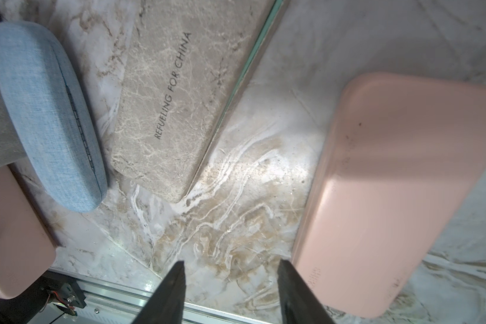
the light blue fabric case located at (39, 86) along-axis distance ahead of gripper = 8.8 cm
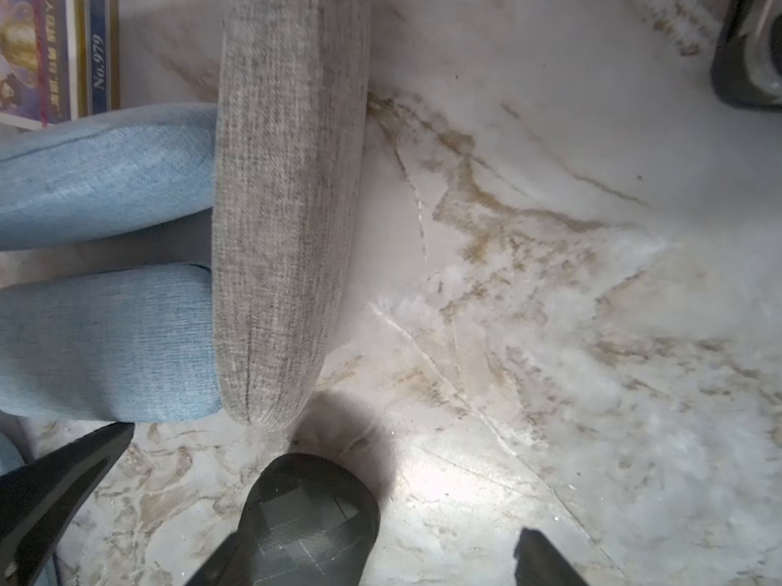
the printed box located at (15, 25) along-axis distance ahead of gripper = 13.4 cm
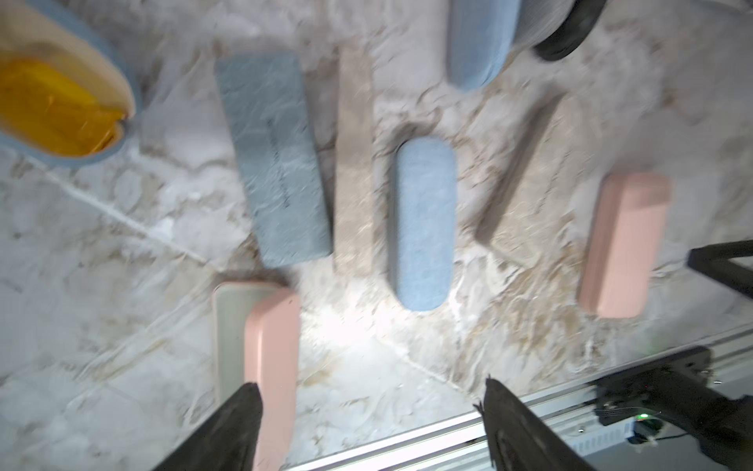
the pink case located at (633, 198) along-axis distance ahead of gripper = 23.8 cm
